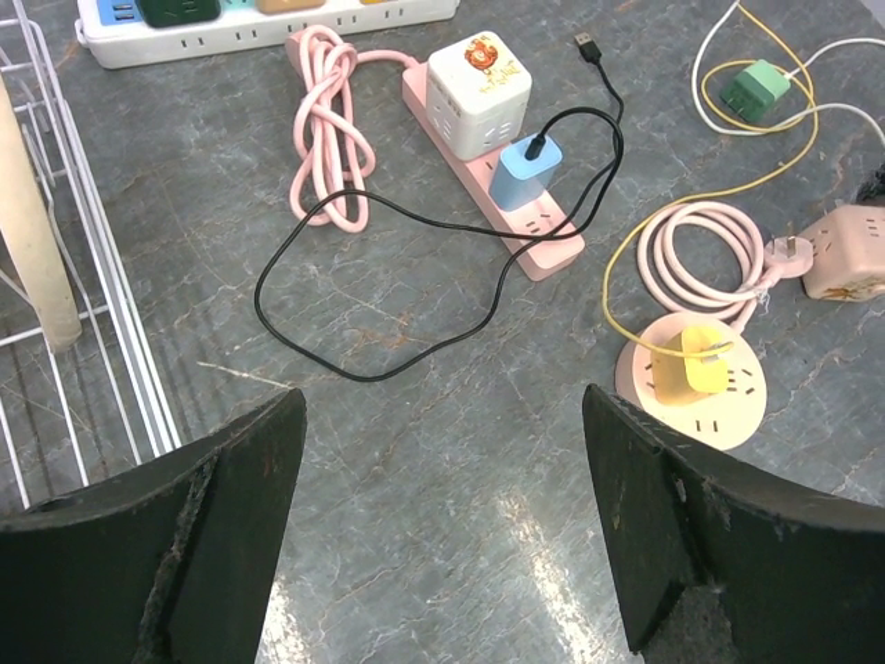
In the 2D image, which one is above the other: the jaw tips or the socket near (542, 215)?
The socket near (542, 215).

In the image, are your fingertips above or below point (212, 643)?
Above.

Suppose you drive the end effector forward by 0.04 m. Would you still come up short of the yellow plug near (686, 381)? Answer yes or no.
Yes.

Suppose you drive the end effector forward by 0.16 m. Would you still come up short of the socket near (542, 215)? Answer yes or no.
Yes.

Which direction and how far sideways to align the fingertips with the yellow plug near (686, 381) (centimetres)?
14.7 cm to the right.

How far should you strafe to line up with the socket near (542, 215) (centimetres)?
7.1 cm to the right.

